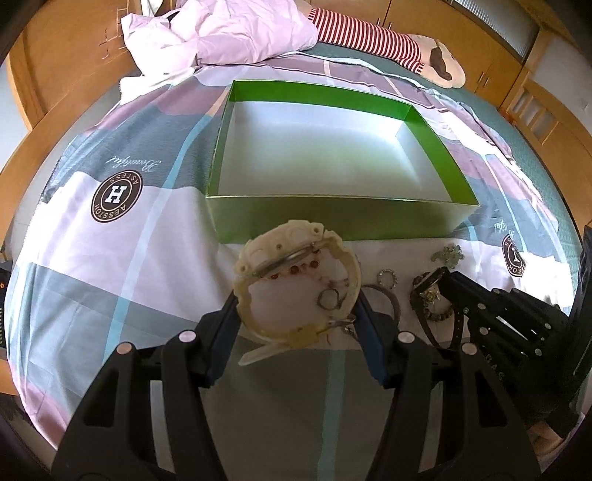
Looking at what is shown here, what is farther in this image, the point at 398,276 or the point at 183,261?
the point at 398,276

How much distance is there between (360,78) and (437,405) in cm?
65.3

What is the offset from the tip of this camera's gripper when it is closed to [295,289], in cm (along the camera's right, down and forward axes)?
(0.0, 1.2, 6.4)

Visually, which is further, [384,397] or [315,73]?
[315,73]

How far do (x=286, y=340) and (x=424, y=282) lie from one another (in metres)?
0.122

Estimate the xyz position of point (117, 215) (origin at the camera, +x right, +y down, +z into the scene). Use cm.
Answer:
(-20.3, -2.3, 20.0)

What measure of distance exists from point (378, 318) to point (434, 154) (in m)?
0.272

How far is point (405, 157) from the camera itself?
316 mm

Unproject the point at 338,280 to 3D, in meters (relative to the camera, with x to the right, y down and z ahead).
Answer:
(0.039, 0.041, 0.204)

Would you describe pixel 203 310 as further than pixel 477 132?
No

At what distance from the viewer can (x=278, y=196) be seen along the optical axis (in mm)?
152

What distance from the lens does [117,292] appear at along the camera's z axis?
0.533 ft

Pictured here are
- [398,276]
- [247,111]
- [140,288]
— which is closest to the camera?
[140,288]

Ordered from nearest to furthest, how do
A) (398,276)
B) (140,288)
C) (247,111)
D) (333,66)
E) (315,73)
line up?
(140,288) → (398,276) → (247,111) → (315,73) → (333,66)

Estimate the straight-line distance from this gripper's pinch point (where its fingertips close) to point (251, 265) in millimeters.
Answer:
45

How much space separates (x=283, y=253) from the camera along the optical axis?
97mm

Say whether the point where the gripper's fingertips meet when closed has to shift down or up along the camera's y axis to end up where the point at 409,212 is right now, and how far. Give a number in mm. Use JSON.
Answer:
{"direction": "up", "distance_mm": 56}

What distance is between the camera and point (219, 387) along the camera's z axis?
14.3 centimetres

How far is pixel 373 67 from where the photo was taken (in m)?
0.522

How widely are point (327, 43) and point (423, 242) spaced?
89.2 centimetres

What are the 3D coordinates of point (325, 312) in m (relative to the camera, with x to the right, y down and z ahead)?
(0.025, 0.067, 0.188)

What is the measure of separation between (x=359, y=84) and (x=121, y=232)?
56.2cm

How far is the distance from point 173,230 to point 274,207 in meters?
0.114

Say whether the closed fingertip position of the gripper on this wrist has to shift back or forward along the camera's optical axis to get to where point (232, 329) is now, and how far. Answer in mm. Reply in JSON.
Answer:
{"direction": "back", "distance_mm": 39}

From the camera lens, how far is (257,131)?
11.47 inches

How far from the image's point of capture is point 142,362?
0.060m

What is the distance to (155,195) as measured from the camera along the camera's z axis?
219mm
